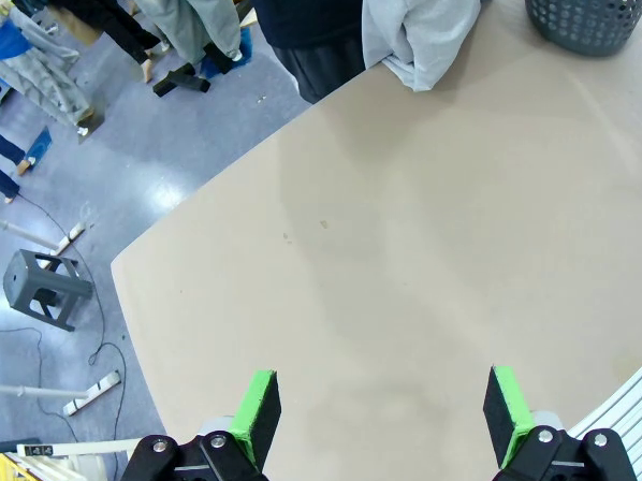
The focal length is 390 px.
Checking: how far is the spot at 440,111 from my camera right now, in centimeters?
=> 52.5 cm.
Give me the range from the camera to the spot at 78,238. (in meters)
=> 2.013 m.
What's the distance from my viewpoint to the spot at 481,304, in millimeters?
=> 434 mm.
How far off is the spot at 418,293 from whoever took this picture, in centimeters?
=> 46.3 cm.
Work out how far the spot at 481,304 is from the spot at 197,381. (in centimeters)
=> 40.6 cm.
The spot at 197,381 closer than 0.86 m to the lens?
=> Yep.
